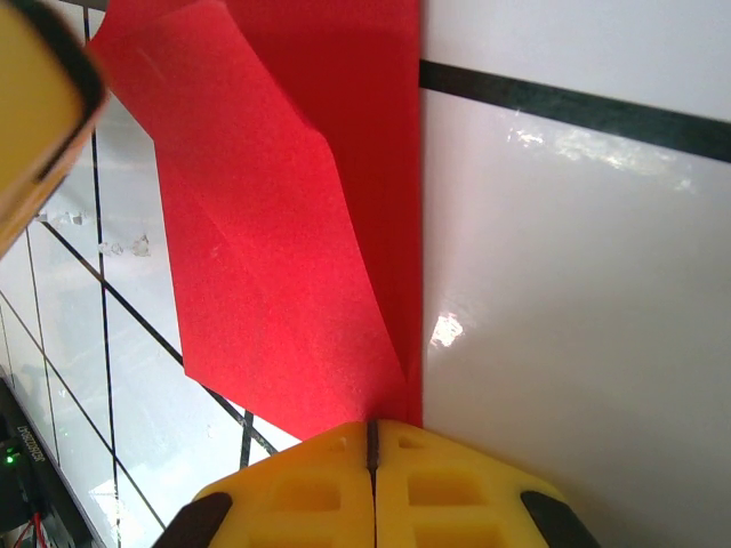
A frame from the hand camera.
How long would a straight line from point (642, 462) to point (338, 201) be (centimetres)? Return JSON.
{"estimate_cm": 6.2}
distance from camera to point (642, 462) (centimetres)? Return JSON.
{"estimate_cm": 6.2}
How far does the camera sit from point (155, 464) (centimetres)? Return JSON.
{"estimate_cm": 18.8}
